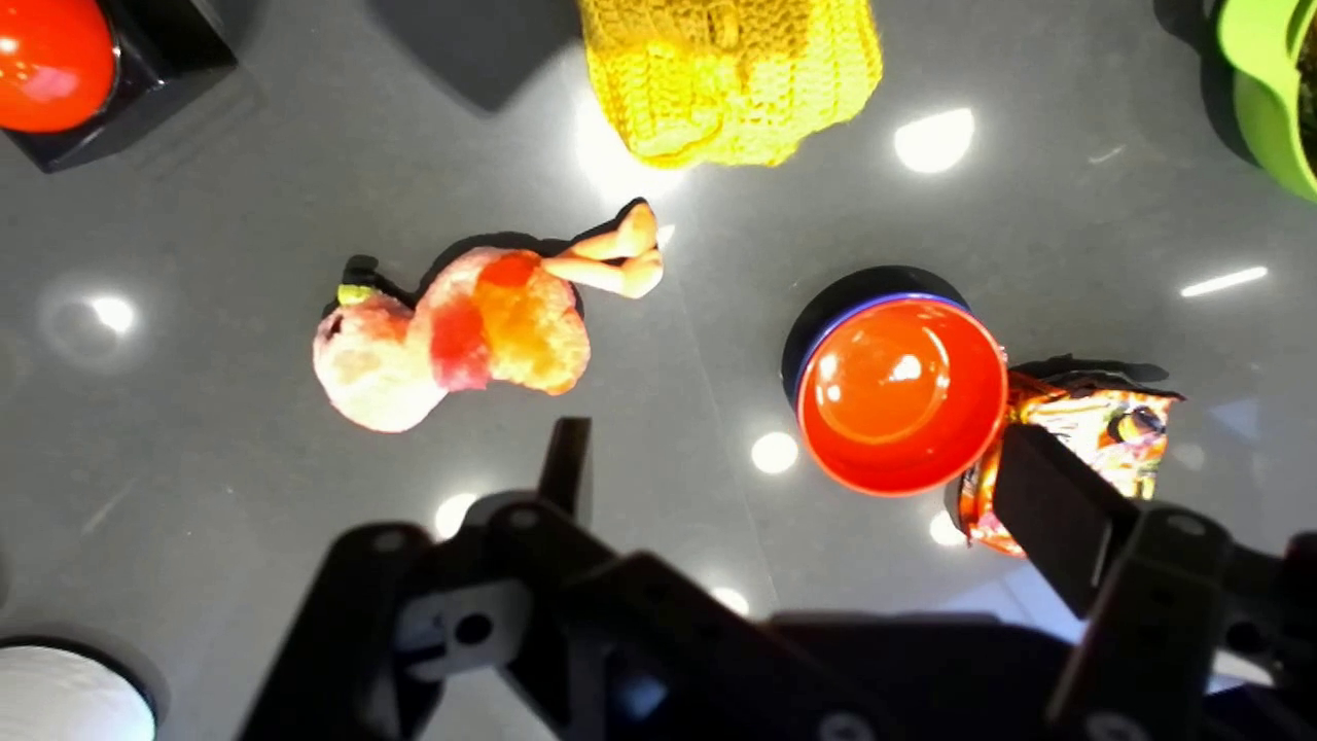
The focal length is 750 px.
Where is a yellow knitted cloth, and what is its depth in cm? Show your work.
Pixel: (724, 75)
Opposite edges: (592, 83), (877, 83)
Span in pixels = 877 - 592 = 285 px
Physical span ≈ 16.5 cm
Distance from the camera = focal length * physical span / span in pixels = 750 * 16.5 / 285 = 43.4 cm
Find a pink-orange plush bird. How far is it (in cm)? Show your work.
Pixel: (491, 327)
Opposite edges: (316, 377), (658, 281)
Span in pixels = sqrt((658 - 316)^2 + (377 - 281)^2) = 355 px
Physical span ≈ 21.4 cm
Distance from the camera = focal length * physical span / span in pixels = 750 * 21.4 / 355 = 45.2 cm
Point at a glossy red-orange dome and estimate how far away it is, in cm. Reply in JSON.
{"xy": [57, 47], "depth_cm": 33.3}
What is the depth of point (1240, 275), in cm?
53.4
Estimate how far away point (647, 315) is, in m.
0.51
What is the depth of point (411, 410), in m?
0.46
